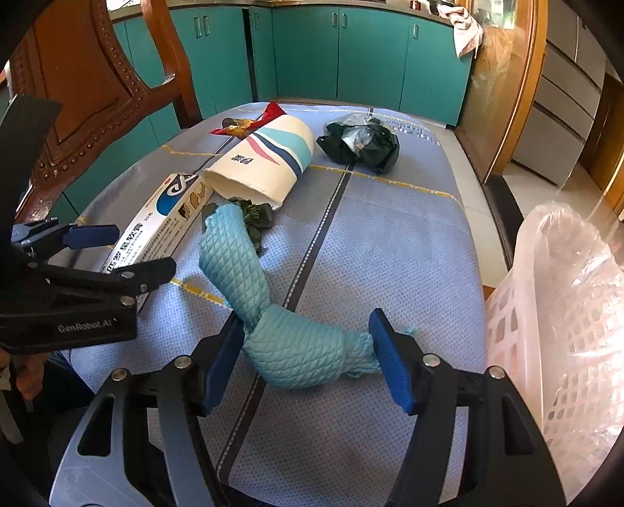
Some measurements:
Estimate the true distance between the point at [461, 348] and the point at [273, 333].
My estimate is 110 mm.

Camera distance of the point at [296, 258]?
Looks like 159 mm.

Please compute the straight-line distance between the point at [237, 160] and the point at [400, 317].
Roughly 165 mm.

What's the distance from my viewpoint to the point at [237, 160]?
Somewhere near 177 mm.

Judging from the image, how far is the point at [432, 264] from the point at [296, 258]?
About 94 mm.

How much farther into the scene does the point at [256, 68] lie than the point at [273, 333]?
Depth difference is 897 mm.

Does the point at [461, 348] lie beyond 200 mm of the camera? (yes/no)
no

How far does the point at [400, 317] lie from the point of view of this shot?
About 131 mm.

